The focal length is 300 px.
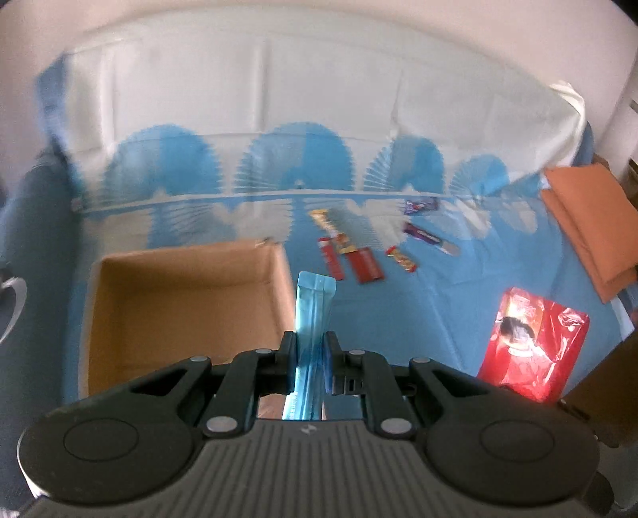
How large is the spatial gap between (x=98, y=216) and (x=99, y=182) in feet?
0.24

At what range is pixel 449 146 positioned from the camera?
708 mm

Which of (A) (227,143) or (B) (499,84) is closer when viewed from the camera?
(A) (227,143)

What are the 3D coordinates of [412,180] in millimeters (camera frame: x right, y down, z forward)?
(267, -228, 733)

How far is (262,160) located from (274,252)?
0.26 m

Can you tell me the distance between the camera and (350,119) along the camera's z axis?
1.955 feet

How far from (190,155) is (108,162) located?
18.2 cm

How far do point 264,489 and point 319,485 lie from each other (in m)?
0.01

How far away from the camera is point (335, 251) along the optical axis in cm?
60.9

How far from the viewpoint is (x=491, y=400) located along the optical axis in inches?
2.48

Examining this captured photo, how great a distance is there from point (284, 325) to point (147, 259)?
233 mm

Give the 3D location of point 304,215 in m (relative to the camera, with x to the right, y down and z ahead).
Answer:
(-0.016, -0.112, 0.645)

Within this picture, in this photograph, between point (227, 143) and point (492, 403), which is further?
point (227, 143)

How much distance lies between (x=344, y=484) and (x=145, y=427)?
0.152 ft

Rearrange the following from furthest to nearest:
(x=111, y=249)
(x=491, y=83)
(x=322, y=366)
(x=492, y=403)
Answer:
1. (x=491, y=83)
2. (x=111, y=249)
3. (x=322, y=366)
4. (x=492, y=403)

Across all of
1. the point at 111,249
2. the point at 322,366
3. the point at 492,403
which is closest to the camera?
the point at 492,403

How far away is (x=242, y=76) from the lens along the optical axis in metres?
0.48

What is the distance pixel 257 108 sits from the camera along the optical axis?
0.53 meters

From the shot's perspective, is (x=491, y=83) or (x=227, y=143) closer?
(x=227, y=143)

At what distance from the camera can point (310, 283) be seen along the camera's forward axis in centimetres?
15.7

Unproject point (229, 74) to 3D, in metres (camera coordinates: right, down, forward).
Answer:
(-0.157, -0.368, 0.469)

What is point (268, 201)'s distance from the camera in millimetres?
629

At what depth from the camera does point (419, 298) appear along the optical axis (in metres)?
0.57
